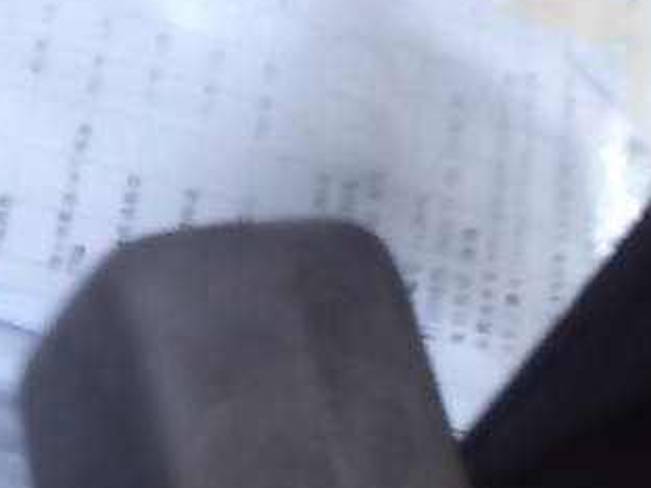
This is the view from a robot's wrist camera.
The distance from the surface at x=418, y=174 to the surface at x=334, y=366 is 10.3 centimetres.
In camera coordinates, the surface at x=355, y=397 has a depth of 8.6 centimetres.
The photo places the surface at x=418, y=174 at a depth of 18.5 centimetres.
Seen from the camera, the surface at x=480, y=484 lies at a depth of 10.9 centimetres.
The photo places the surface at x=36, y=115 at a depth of 16.5 centimetres.
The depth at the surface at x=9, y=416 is 15.0 centimetres.
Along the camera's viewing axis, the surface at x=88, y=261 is 16.1 centimetres out.
